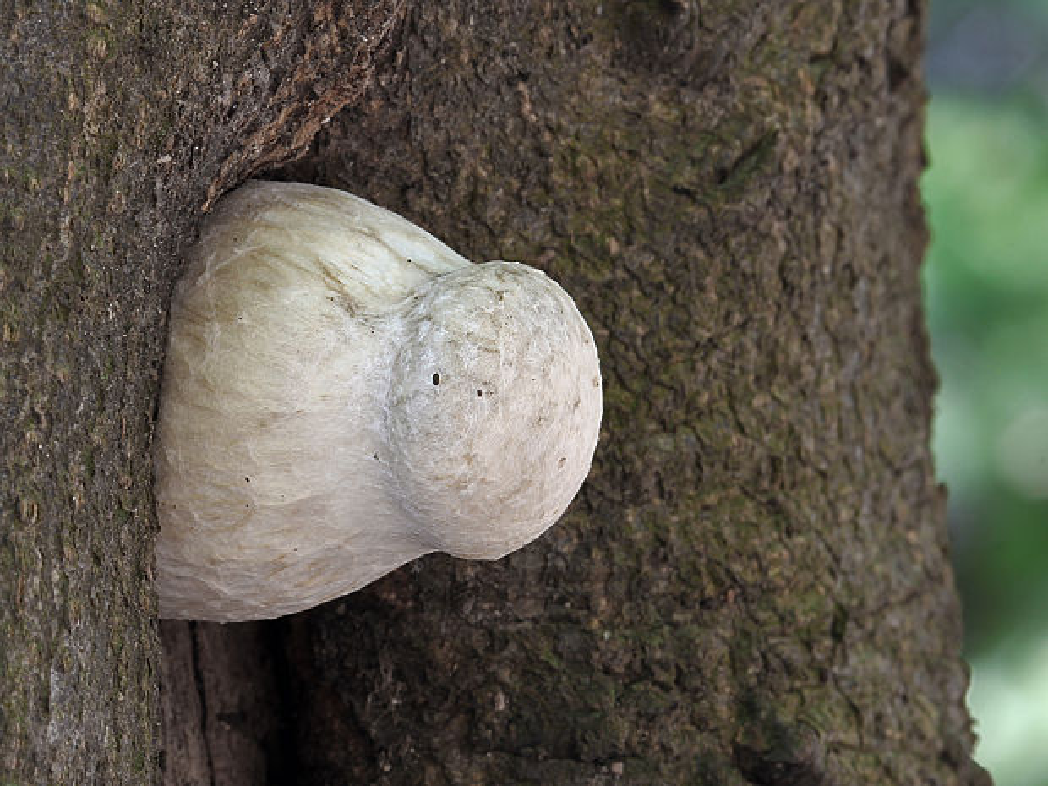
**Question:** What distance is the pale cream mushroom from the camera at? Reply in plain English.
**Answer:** The pale cream mushroom is at a depth of 38.5 cm.

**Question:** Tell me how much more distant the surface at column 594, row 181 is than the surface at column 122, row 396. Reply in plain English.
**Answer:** The extra depth of the surface at column 594, row 181 over the surface at column 122, row 396 is 11.2 cm.

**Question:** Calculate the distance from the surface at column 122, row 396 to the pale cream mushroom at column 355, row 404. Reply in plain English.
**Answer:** The distance separating the surface at column 122, row 396 and the pale cream mushroom at column 355, row 404 is roughly 4.7 cm.

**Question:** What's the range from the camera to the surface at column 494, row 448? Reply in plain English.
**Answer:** From the lens, the surface at column 494, row 448 is about 37.8 cm away.

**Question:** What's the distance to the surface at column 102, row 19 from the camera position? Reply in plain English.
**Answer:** The scene depth at the surface at column 102, row 19 is 34.2 cm.

